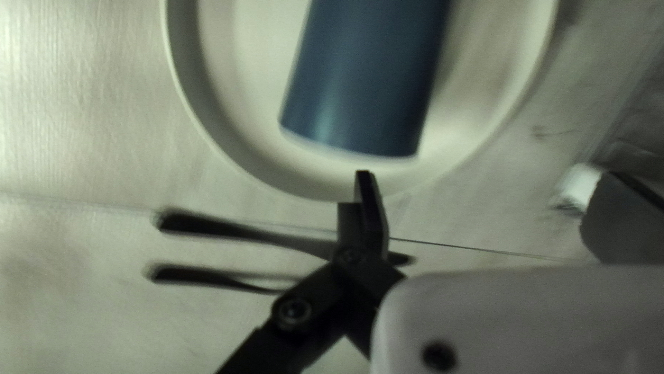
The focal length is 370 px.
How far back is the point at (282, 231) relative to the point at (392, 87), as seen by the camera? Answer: About 11.1 cm
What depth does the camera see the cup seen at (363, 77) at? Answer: About 20.6 cm
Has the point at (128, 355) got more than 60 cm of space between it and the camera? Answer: No
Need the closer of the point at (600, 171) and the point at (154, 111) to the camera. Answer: The point at (154, 111)
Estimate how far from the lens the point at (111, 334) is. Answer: About 32.9 cm
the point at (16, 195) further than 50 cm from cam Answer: No
